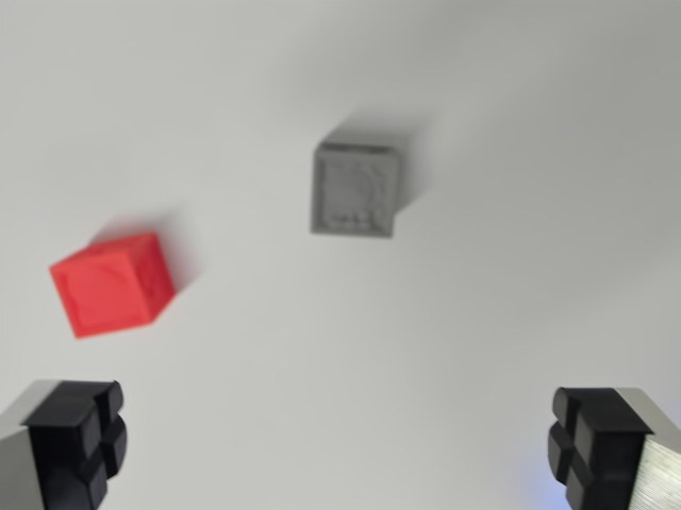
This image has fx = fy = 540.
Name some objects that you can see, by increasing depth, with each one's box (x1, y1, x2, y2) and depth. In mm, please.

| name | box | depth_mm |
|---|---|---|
| gray cube | [312, 142, 400, 237] | 338 |
| red cube | [50, 233, 176, 338] | 360 |

